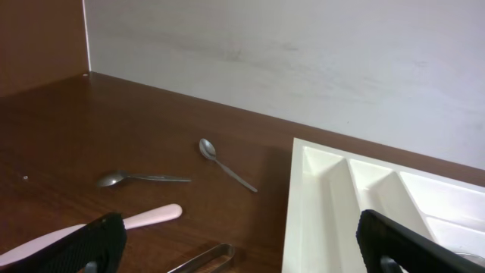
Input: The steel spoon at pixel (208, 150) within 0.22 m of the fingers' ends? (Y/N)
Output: N
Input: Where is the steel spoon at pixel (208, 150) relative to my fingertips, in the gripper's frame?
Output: 0.063 m left, 0.142 m down, 0.312 m forward
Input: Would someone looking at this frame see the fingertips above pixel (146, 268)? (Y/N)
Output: Y
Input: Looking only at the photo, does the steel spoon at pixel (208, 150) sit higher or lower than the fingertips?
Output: higher
